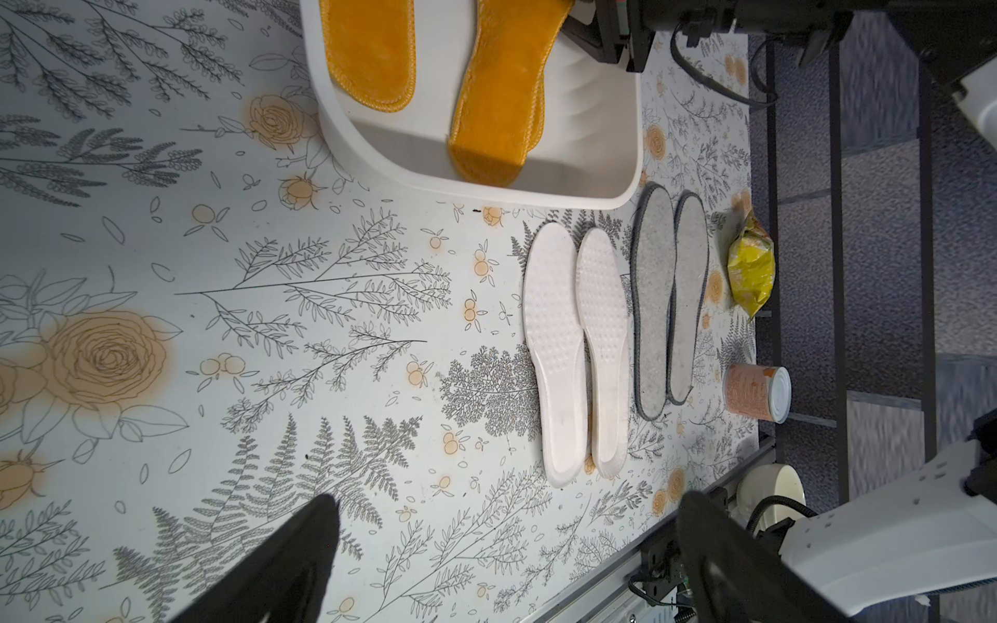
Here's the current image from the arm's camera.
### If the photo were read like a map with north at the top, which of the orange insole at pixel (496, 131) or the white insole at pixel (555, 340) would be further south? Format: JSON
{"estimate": "the white insole"}

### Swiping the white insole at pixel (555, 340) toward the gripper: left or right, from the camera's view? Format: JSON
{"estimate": "left"}

